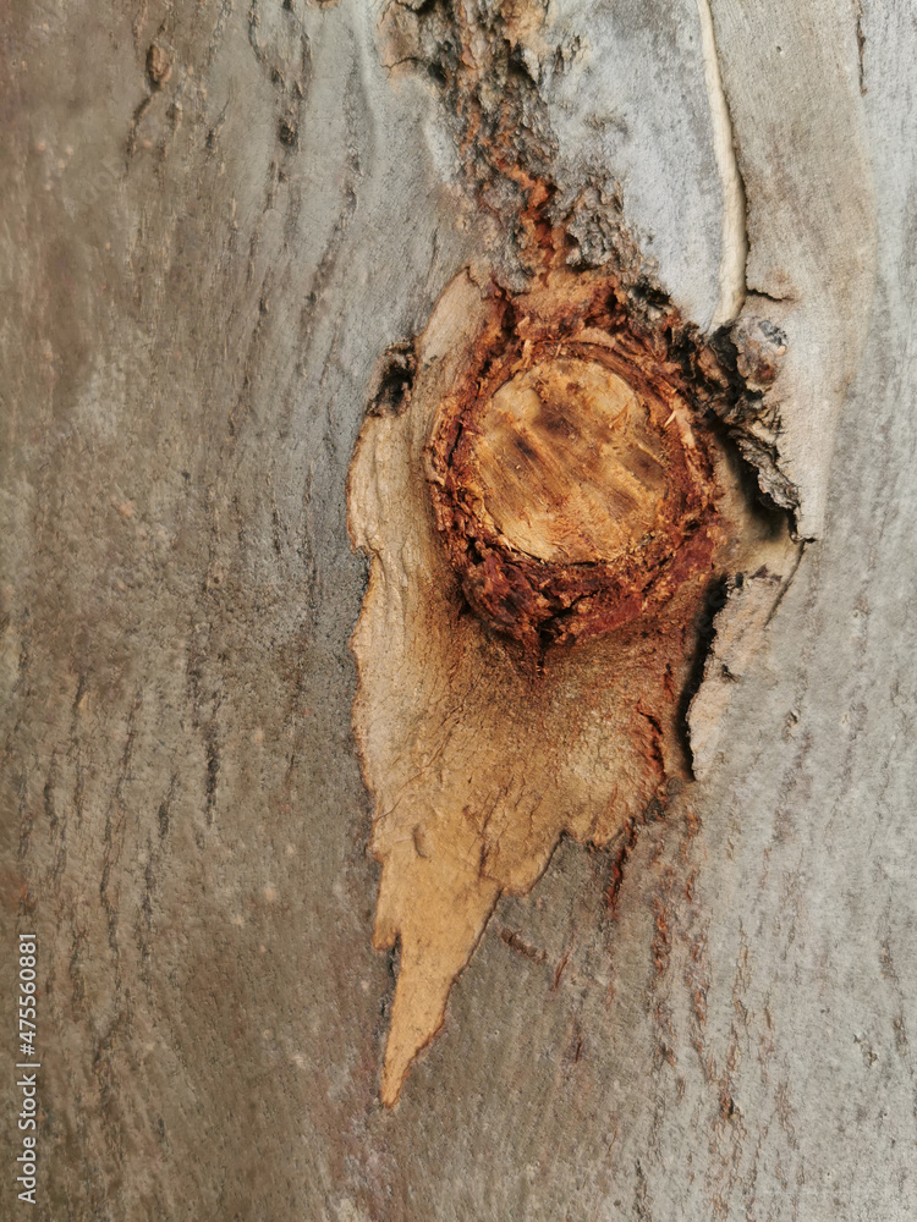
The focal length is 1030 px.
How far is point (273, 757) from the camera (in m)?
0.209
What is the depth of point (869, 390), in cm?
19.8
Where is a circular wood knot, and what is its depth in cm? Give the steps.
Position in the image: (572, 484)
Endpoints: (553, 643), (592, 328)
Size in pixels = sqrt((592 - 553)^2 + (643 - 328)^2) = 317 px
True size ≈ 6.5 cm
Distance = focal length * true size / size in pixels = 1030 * 6.5 / 317 = 21.1 cm
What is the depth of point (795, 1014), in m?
0.207
